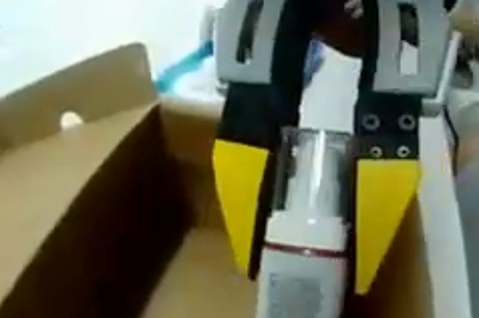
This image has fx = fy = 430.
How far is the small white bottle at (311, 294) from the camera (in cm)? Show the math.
Real span: about 2.8 cm
Edge pixels: (258, 288), (342, 299)
Span in the image = sqrt((342 - 258)^2 + (299 - 288)^2) = 85 px
Distance from the camera = focal length * real span / span in the image = 430 * 2.8 / 85 = 14.2 cm
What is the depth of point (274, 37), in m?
0.149
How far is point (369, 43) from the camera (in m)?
0.143
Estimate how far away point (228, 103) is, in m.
0.150
